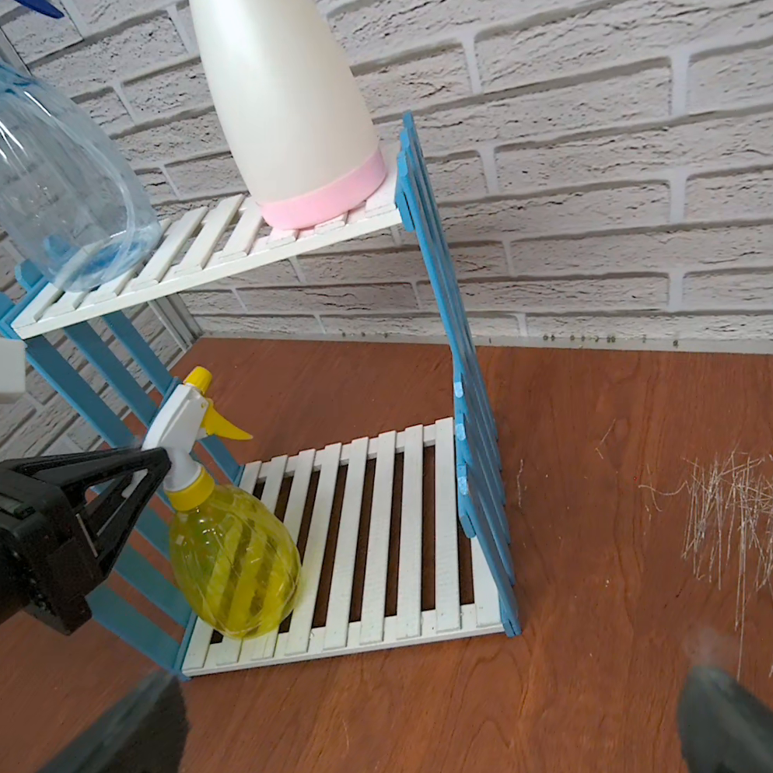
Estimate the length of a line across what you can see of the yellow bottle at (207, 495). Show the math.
Real span ≈ 19.8 cm
Endpoints: (167, 400), (265, 633)
Span in the image = √((265 - 167)² + (633 - 400)²) = 253 px
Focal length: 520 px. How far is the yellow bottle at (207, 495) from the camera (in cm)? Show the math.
Depth = focal length × real span / span in the image = 520 × 19.8 / 253 = 40.7 cm
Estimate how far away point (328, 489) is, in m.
0.542
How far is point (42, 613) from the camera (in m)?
0.276
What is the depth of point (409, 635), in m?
0.410
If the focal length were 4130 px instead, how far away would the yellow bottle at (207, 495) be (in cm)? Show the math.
Depth = focal length × real span / span in the image = 4130 × 19.8 / 253 = 323.2 cm
